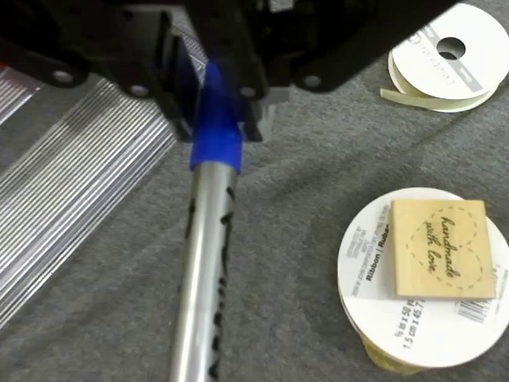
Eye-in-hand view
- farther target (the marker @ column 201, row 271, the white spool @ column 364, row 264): the white spool
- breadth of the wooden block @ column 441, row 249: 2.0 inches
